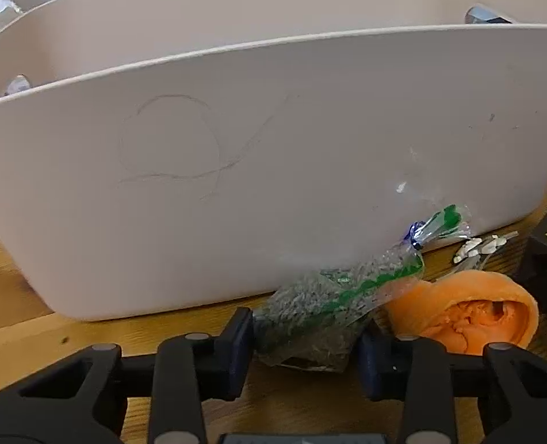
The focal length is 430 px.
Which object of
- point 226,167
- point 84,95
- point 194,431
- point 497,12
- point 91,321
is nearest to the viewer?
point 194,431

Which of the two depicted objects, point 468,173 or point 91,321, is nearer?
point 468,173

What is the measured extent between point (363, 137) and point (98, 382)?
10.2 cm

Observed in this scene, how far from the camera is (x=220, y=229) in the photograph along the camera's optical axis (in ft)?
0.484

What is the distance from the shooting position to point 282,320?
0.439 feet

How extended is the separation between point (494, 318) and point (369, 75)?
0.104 metres

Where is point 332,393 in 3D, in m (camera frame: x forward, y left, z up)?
(0.158, -0.022, -0.067)

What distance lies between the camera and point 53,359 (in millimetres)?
177

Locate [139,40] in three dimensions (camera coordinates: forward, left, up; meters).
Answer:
(0.277, 0.097, 0.128)

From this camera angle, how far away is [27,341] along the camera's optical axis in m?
0.185

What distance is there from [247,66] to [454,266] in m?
0.143

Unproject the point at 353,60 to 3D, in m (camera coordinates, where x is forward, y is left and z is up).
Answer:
(0.111, -0.021, 0.044)

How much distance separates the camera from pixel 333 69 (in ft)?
0.367

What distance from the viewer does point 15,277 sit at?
21.9 centimetres

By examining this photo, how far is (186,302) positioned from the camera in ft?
0.579

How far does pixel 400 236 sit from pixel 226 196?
78 mm

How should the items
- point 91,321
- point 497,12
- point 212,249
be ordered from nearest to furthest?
point 212,249 → point 91,321 → point 497,12

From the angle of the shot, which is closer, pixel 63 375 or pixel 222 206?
pixel 63 375

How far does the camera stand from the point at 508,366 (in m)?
0.080

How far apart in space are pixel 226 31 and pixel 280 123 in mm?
204

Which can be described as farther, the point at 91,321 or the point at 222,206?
the point at 91,321

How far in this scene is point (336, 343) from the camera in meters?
0.128

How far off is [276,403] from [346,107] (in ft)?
0.366
